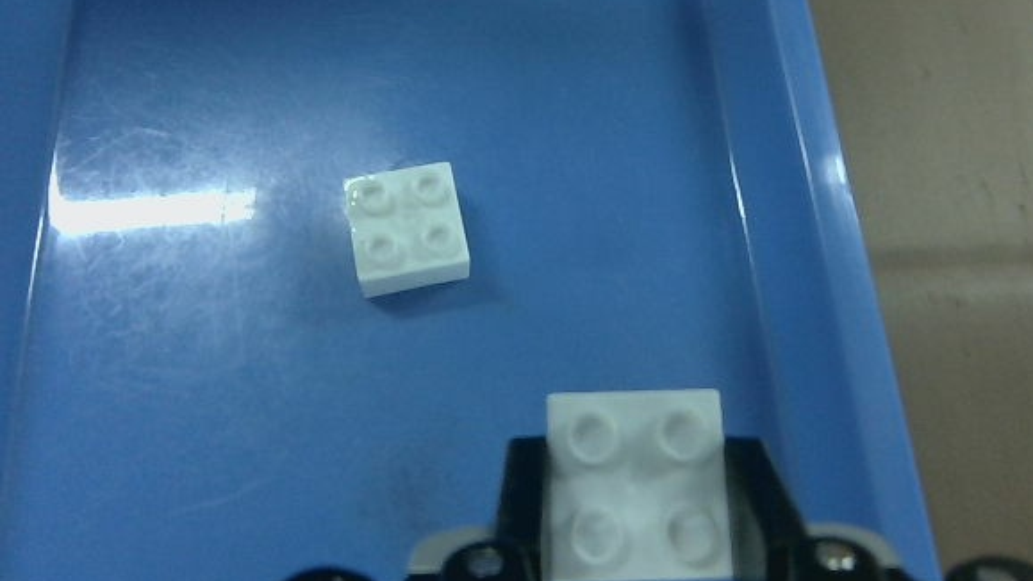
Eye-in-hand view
### I need the width of the block at (405, 225). Round it.
around 3 cm

### Tell me the distance between the camera and the block at (405, 225). Round it.
around 24 cm

